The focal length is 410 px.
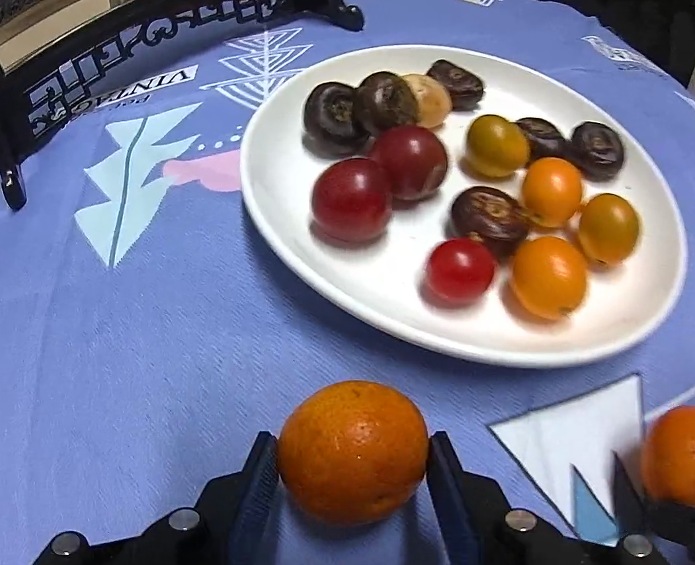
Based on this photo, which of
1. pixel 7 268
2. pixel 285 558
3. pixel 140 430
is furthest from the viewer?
pixel 7 268

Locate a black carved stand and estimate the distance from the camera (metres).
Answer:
(92,79), 0.300 metres

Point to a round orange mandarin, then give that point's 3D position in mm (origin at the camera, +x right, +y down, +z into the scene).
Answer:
(354,450), at (2, 42, 97)

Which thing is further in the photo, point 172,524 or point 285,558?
point 285,558

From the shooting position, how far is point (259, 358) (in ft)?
0.57

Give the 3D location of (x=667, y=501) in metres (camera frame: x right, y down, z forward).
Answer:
(0.121, 0.076, 0.099)

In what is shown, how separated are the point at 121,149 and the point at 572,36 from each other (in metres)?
0.52

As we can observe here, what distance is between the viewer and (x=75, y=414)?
158mm

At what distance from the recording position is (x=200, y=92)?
0.31 m

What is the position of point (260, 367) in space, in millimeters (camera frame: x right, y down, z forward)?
(-38, 36, 171)

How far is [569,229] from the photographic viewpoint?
0.20 m

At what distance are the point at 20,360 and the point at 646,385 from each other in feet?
1.11

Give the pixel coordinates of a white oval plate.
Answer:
(290, 225)

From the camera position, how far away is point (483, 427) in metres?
0.15

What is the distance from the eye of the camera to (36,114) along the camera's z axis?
27.8cm

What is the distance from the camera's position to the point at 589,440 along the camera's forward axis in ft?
0.48

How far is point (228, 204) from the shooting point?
22.5cm

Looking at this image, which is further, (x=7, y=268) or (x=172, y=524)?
(x=7, y=268)

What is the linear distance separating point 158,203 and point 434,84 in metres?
0.18

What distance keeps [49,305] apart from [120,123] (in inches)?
7.08
